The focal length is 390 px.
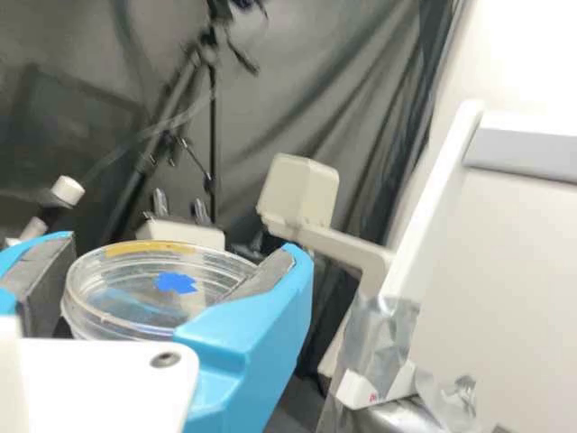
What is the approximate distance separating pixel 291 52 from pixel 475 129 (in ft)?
2.369

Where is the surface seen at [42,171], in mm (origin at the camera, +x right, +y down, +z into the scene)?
(-468, -84, 746)

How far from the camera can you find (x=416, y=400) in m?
0.359

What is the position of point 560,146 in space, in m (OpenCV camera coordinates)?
(0.207, -0.054, 0.307)

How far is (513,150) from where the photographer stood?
13.07 inches

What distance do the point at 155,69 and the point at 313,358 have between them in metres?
0.909

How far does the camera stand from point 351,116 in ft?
3.716

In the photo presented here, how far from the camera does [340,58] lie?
3.485 feet

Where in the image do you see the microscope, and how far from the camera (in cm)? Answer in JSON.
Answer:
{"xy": [301, 191], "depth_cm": 42.8}

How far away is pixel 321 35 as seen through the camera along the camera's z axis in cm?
101.4

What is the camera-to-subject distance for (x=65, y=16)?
0.701 m

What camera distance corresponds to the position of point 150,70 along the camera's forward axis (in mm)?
808

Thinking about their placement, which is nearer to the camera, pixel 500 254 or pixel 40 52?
pixel 40 52

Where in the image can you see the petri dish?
[136, 303]

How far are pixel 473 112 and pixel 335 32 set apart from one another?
0.775 metres

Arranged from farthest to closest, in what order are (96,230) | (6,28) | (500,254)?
(500,254)
(96,230)
(6,28)

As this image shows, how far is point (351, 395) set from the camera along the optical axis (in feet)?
1.024

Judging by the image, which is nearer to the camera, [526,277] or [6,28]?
[6,28]

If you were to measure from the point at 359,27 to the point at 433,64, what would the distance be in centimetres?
24.8
